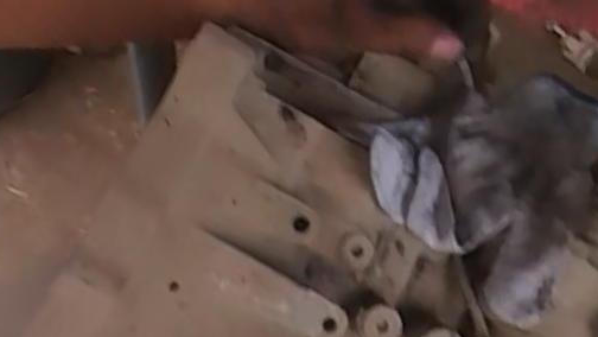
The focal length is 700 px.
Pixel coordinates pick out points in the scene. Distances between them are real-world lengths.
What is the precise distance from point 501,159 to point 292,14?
0.140 meters

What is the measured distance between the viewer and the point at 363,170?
1.102 feet

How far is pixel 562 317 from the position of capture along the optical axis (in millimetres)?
325

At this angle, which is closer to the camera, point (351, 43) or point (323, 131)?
point (323, 131)

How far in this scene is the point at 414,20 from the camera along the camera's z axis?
36.7 centimetres

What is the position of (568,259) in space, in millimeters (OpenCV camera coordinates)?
(125, 42, 320)

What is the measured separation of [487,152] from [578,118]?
5.6cm

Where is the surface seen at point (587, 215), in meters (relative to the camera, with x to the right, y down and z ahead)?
(0.143, 0.023, 0.344)

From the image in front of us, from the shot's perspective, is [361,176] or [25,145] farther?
[25,145]

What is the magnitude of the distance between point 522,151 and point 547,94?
4.0cm

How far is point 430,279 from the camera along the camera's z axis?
0.372 metres

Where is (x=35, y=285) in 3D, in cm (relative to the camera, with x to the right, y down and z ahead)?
(-54.9, 24.3, 146.5)

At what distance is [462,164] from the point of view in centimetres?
37.6

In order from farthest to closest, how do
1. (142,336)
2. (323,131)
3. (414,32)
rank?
(414,32), (323,131), (142,336)

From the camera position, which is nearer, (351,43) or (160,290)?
(160,290)

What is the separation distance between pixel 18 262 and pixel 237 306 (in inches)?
51.80

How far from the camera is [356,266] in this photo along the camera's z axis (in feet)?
1.158

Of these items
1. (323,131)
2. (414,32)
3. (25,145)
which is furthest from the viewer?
(25,145)

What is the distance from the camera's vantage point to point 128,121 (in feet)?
5.482

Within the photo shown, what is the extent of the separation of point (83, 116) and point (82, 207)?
0.235 m

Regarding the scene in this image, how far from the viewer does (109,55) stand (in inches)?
68.05

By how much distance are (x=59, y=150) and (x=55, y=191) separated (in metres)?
0.108

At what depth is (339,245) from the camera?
1.156 feet
